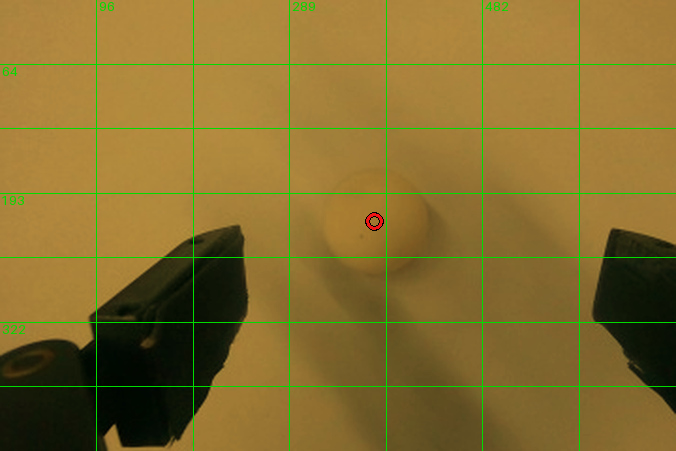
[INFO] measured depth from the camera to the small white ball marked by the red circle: 14 centimeters
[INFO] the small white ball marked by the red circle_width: 4 centimeters
